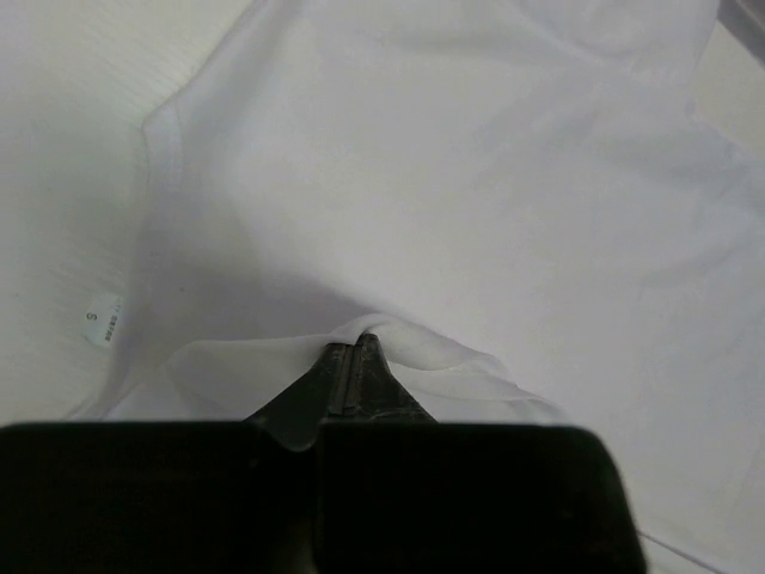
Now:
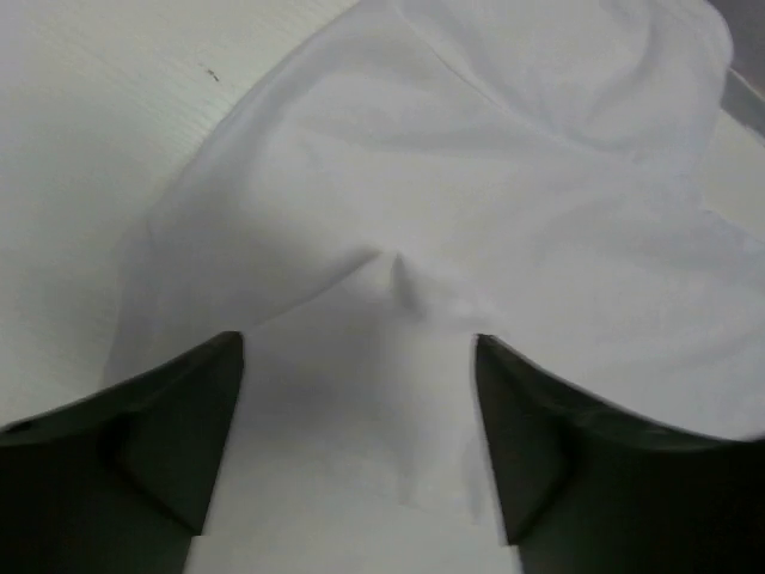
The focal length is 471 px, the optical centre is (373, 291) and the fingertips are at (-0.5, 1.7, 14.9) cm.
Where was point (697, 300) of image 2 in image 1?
[689, 211]
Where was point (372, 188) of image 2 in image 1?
[383, 90]
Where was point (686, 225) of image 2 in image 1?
[681, 136]
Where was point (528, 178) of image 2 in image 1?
[533, 84]
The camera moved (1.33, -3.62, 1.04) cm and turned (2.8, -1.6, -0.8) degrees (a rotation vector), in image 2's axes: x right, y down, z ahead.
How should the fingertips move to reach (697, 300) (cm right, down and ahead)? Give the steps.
Same point in image 1: (689, 211)
Lens distortion: small
Without the rotation = (689, 211) rotated by (-2.8, 1.6, 0.8) degrees = (707, 238)
Parallax in y = 238 − 300 = -62 px
Pixels from centre = 238 − 291 = -53 px
Depth = (focal length × move down − pixels from centre × move ahead) / parallax = (471 × (-3.62) − (-53) × 1.04) / (-62) = (-1705.02 − (-55.12)) / (-62) = -1649.9 / (-62) = 26.6 cm
Right of the camera ≈ 18.6 cm
Down from the camera ≈ 0.5 cm
From the fingertips = (right, down, depth) − fingertips = (18.6, 0.5, 26.6) − (-0.5, 1.7, 14.9) = (19.1, -1.2, 11.7) cm
Is that point where the fingertips would close? no
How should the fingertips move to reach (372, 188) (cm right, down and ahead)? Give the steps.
Same point in image 1: (383, 90)
Lens distortion: small
Without the rotation = (383, 90) rotated by (-2.8, 1.6, 0.8) degrees = (398, 117)
Parallax in y = 117 − 188 = -71 px
Pixels from centre = 117 − 291 = -174 px
Depth = (focal length × move down − pixels from centre × move ahead) / parallax = (471 × (-3.62) − (-174) × 1.04) / (-71) = (-1705.02 − (-180.96)) / (-71) = -1524.06 / (-71) = 21.5 cm
Right of the camera = (x − centre x) × depth / focal length = (372 − 373) × 21.5 / 471 = 0.0 cm
Down from the camera = (y − centre y) × depth / focal length = (188 − 291) × 21.5 / 471 = -4.7 cm
From the fingertips = (right, down, depth) − fingertips = (0.0, -4.7, 21.5) − (-0.5, 1.7, 14.9) = (0.5, -6.4, 6.6) cm
Is that point where the fingertips would close? no
